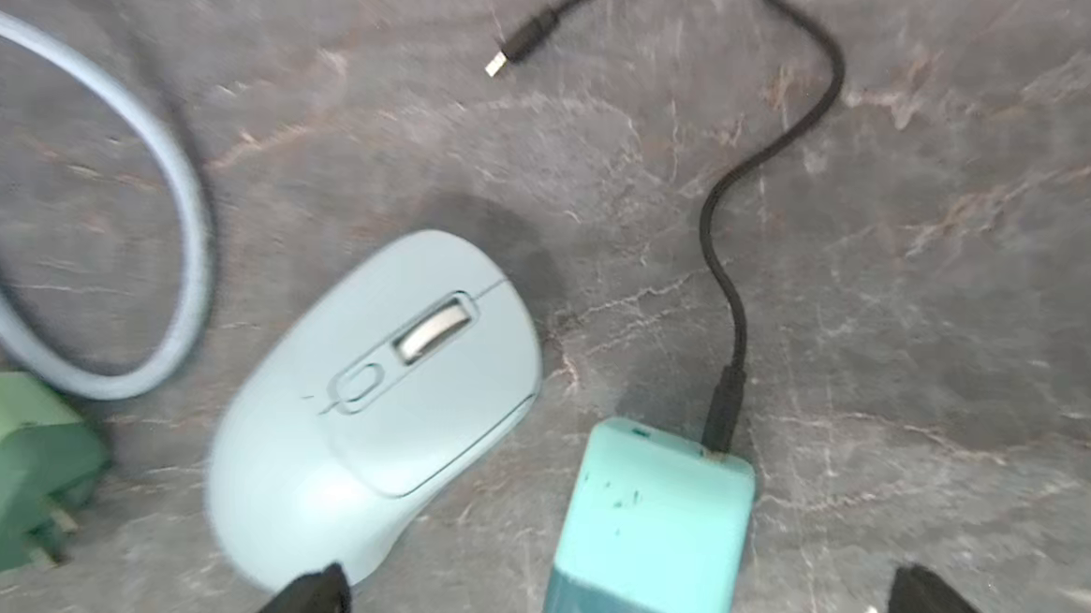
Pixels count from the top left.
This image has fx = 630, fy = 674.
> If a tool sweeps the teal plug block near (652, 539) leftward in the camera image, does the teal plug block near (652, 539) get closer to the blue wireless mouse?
yes
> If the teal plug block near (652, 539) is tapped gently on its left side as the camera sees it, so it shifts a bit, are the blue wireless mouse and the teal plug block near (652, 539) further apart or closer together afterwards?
further apart
